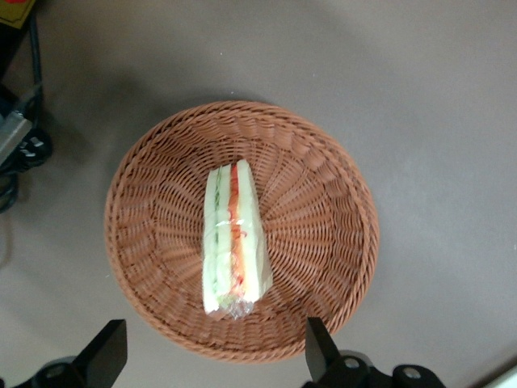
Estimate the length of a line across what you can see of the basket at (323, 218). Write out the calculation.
Physical size ≈ 28.6 cm
Opposite edges: (128, 297), (354, 165)
Apparent size = sqrt((354 - 128)^2 + (297 - 165)^2) = 262 px
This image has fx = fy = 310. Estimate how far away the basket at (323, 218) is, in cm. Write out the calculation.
Distance from the camera = focal length * physical size / apparent size = 310 * 28.6 / 262 = 33.8 cm
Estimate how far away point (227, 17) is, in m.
0.330
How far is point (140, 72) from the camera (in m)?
0.350
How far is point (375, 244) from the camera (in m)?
0.312
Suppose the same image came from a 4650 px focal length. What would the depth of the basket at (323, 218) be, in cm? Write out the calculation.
Distance from the camera = focal length * physical size / apparent size = 4650 * 28.6 / 262 = 507.6 cm
